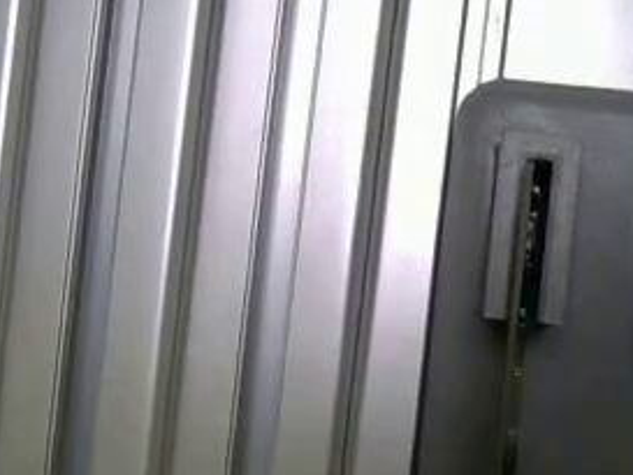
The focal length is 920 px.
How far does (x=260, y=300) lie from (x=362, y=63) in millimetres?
57

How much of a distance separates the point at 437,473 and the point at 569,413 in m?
0.031

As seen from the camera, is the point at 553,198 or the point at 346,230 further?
the point at 346,230

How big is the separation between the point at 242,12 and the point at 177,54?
17 mm

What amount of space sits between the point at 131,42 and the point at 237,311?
6.5 centimetres

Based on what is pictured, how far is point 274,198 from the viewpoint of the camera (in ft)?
0.676

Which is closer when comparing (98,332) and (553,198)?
(553,198)

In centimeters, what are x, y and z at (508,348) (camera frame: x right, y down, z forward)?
(3.6, 2.1, 16.9)

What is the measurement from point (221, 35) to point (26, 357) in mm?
84

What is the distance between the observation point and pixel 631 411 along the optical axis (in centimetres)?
18.0

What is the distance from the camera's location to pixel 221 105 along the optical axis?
8.20 inches

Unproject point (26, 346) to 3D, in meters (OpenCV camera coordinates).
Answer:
(-0.064, 0.025, 0.211)

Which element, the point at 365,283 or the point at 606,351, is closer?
the point at 606,351

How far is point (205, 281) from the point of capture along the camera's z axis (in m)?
0.207

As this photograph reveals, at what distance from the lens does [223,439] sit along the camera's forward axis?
0.204 meters

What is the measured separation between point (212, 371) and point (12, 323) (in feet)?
0.152

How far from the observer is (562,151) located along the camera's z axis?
16.4 centimetres

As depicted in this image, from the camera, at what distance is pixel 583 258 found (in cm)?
18.3

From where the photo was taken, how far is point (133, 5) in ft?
0.703

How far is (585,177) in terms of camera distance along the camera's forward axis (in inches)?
7.26

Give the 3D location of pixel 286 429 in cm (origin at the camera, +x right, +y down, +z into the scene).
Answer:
(-0.6, 4.2, 20.1)
